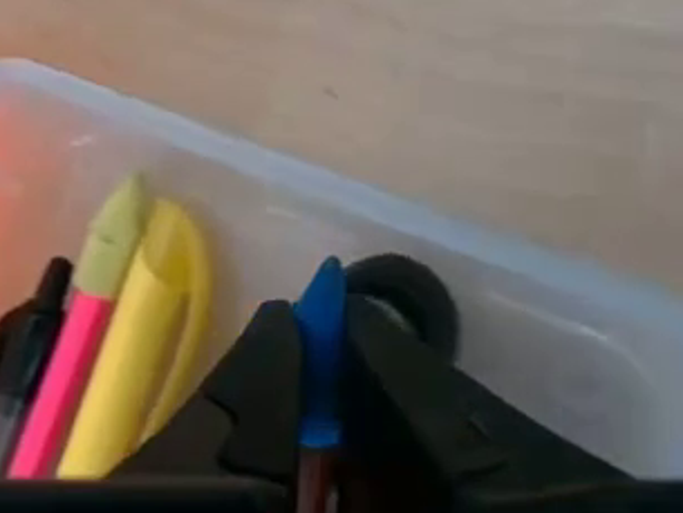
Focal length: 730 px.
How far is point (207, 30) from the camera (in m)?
0.140
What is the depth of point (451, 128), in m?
0.119
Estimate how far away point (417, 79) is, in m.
0.122
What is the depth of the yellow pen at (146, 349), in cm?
12.7
